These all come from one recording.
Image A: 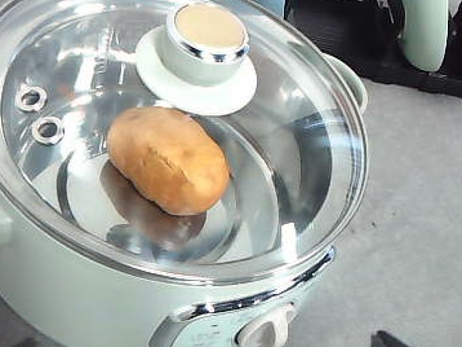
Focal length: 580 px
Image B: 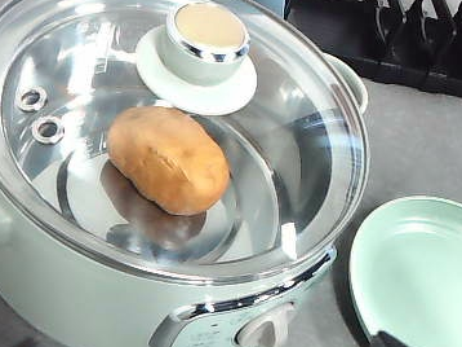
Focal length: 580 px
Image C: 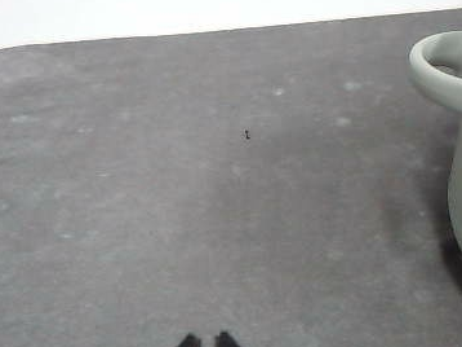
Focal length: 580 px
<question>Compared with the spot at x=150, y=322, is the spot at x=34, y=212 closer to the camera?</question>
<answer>No</answer>
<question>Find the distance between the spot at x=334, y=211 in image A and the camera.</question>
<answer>34.8 cm</answer>
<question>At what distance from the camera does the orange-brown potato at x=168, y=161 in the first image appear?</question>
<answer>38.1 cm</answer>
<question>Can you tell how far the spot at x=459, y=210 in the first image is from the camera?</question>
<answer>58.0 cm</answer>
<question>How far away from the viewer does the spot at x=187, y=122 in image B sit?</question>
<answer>40.2 cm</answer>
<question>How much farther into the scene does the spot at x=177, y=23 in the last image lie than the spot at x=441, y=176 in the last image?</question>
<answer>33.1 cm</answer>
